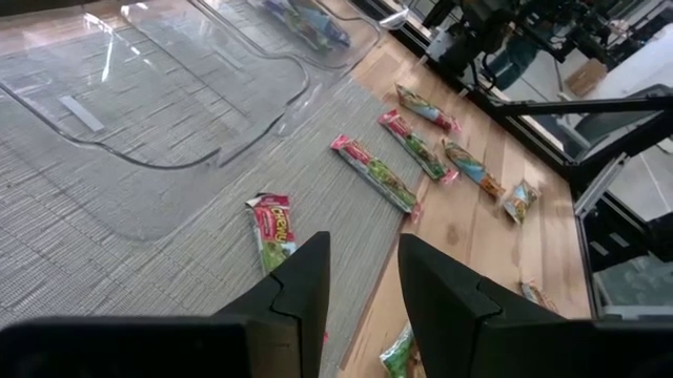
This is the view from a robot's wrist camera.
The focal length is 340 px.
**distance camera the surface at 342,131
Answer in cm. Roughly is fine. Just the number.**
43

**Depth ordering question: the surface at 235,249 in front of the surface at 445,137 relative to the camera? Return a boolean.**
True

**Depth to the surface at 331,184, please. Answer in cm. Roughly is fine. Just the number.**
37

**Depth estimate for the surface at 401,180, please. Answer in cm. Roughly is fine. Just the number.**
41

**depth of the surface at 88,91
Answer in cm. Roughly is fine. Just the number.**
29

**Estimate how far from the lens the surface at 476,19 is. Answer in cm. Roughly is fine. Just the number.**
63

